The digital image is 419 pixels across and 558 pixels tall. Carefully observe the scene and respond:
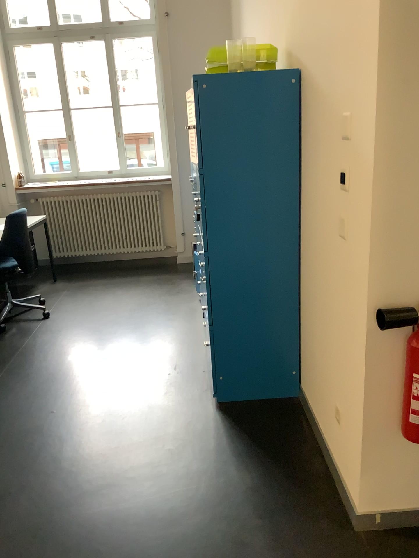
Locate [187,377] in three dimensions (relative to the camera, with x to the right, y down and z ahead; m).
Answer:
(-0.13, 0.67, 2.96)

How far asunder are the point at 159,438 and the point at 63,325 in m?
1.85

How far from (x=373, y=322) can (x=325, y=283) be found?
1.69ft

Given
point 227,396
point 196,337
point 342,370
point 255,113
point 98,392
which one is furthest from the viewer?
point 196,337

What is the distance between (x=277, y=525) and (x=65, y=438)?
119cm

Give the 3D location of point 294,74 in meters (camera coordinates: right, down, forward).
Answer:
(0.40, -0.93, 2.17)

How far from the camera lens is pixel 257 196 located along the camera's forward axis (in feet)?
7.66

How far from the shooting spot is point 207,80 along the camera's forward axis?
2.19 meters

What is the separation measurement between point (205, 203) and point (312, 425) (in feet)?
4.13

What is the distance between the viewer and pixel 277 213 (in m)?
2.36

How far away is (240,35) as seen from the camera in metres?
3.82

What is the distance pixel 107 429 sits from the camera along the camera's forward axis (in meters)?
2.47

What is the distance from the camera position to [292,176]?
7.60 ft

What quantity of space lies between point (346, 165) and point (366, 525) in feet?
4.44

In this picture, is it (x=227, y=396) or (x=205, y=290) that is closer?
(x=205, y=290)

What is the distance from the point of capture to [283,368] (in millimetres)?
2639

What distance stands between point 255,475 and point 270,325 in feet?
2.59

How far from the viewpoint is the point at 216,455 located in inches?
87.8

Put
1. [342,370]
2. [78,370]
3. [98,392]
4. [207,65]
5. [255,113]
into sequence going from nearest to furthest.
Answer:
[342,370]
[255,113]
[207,65]
[98,392]
[78,370]

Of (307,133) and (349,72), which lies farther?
(307,133)

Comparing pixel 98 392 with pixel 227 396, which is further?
pixel 98 392

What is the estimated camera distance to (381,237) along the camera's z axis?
1455mm

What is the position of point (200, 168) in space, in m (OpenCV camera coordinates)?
(-0.04, -0.52, 2.31)
